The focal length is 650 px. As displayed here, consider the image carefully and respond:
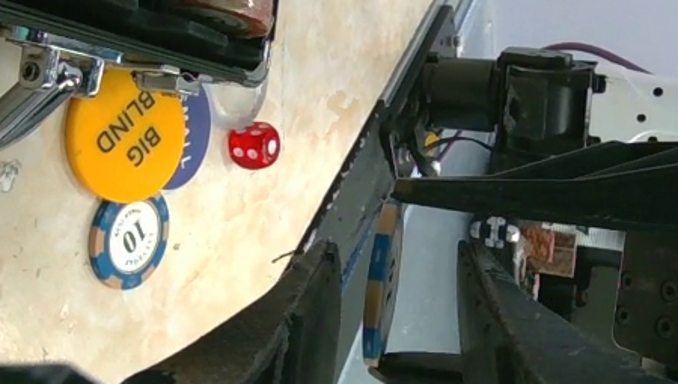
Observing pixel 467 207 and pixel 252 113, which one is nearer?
pixel 467 207

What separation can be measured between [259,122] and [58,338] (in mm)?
130

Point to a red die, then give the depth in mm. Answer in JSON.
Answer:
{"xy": [252, 146], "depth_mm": 299}

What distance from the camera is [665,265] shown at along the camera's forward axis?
6.79 inches

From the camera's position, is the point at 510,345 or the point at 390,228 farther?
the point at 390,228

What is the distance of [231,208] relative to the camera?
31.1cm

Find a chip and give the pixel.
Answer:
[378, 295]

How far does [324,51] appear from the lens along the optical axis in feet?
1.26

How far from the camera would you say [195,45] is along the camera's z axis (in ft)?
0.68

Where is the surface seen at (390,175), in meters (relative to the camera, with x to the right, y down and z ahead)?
(0.042, -0.013, 0.514)

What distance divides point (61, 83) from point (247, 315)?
0.10 metres

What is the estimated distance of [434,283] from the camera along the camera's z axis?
69.8 centimetres

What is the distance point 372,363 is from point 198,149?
0.496ft

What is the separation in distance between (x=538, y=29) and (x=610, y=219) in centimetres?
75.7

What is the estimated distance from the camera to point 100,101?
8.56 inches

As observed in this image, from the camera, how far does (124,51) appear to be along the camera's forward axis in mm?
181

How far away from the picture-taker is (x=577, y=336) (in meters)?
0.09

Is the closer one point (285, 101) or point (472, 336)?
point (472, 336)

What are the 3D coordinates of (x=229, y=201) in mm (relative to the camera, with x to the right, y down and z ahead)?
(-50, 4, 310)

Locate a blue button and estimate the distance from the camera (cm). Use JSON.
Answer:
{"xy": [196, 133], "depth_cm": 27.2}

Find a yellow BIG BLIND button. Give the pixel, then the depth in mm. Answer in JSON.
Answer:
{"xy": [124, 133], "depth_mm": 227}
